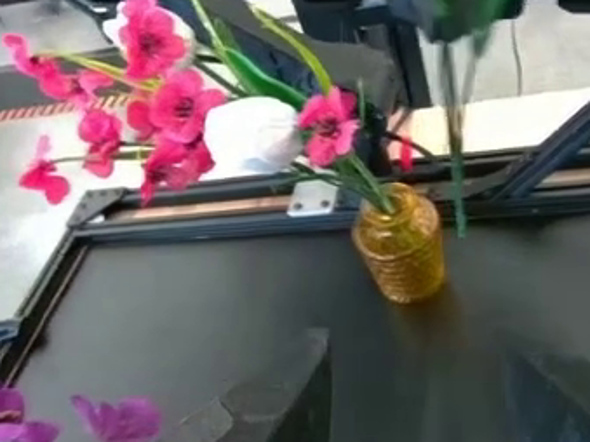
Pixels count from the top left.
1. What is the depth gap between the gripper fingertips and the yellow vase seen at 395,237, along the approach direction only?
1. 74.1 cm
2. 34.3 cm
2
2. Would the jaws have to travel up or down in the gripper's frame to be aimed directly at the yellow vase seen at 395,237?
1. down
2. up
1
